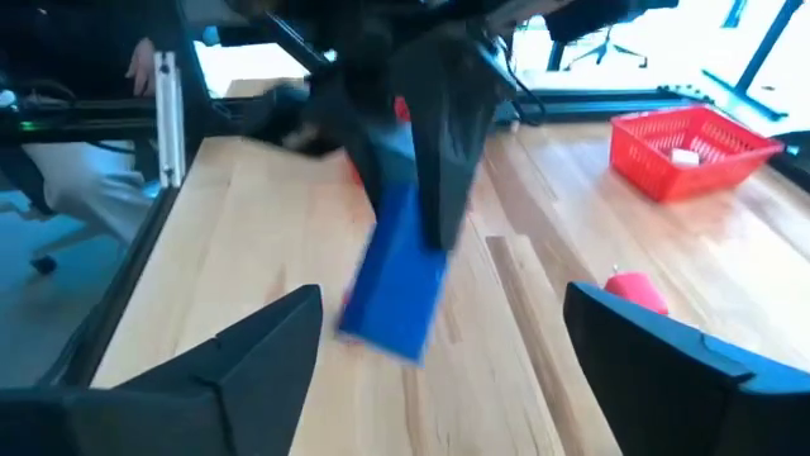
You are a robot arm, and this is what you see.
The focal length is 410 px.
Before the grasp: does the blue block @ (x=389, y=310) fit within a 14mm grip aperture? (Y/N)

N

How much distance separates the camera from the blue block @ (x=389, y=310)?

Estimated at 14.5cm.

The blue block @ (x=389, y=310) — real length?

Roughly 4.9cm.

